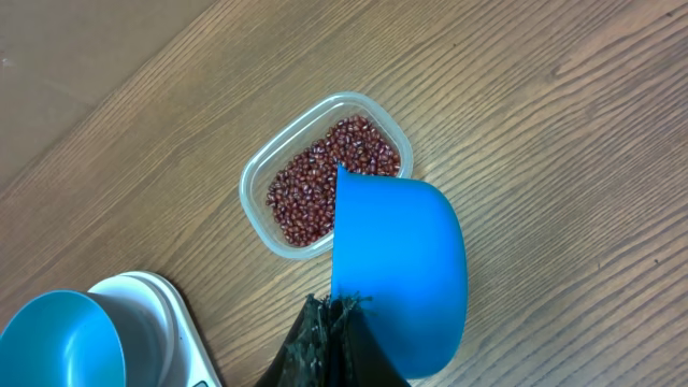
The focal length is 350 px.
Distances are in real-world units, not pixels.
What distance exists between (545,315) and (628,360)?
68 millimetres

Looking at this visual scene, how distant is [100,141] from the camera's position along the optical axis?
19.38 inches

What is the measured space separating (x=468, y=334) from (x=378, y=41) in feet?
1.078

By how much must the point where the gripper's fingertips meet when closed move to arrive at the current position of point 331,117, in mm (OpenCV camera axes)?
(-9, -108, 249)

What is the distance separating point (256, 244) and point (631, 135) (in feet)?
1.282

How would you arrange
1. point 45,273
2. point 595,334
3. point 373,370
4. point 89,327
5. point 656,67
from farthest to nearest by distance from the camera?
point 45,273 → point 89,327 → point 656,67 → point 595,334 → point 373,370

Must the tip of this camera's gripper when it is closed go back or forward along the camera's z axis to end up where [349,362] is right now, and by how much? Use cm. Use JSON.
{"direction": "back", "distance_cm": 3.3}

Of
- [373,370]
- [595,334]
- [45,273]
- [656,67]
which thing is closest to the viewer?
[373,370]

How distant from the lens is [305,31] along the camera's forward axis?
17.12 inches

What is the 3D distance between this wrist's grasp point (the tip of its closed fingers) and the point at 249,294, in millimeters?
323

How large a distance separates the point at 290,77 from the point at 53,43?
289 mm

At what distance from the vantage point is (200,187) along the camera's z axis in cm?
43.3

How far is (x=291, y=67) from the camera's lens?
1.412ft

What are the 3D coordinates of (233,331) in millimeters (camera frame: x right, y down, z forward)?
(-120, 156, 387)

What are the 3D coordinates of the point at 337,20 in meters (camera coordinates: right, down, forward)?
(-0.005, -0.209, 0.426)

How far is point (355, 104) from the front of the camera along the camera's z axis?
330 millimetres

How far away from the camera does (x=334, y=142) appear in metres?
0.354

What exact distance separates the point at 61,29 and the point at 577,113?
578 mm

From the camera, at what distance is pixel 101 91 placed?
49.9 cm

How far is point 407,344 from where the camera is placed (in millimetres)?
90

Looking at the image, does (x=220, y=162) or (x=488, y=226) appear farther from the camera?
(x=220, y=162)

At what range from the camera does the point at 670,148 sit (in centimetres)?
31.0

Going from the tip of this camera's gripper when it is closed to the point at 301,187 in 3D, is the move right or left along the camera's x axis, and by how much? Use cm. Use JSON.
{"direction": "left", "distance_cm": 3.9}

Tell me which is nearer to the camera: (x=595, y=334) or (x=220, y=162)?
(x=595, y=334)

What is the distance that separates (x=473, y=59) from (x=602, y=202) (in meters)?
0.189

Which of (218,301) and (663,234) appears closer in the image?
(663,234)

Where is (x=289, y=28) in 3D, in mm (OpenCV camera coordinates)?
(-66, -208, 442)
